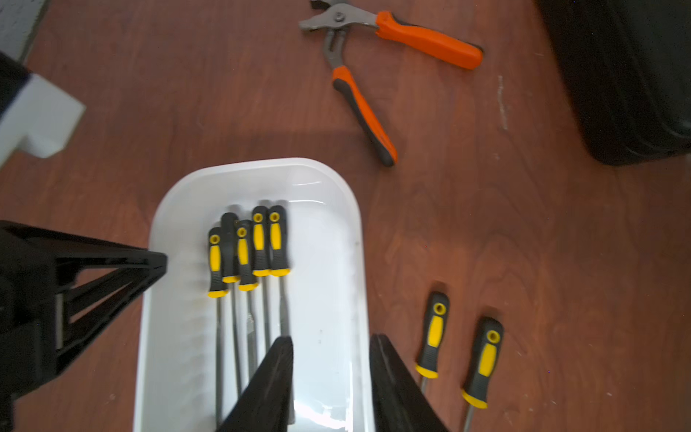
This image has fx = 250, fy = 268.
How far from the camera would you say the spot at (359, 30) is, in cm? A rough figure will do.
approx. 27 cm
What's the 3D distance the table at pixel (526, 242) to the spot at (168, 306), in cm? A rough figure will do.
approx. 31 cm
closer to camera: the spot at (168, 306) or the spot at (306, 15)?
the spot at (168, 306)
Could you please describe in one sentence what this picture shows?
A white tray holding several tools with black and yellow handles sits on a brown wooden surface, with two similar tools and a pair of orange-handled pliers lying outside it and black gripper parts at the edges of the view.
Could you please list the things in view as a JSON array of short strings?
["white tray", "tools with black and yellow handles", "pliers with orange and black handles", "black object in the top right corner", "brown wooden surface", "black gripper fingers"]
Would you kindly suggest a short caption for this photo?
Hand tools on a wooden surface
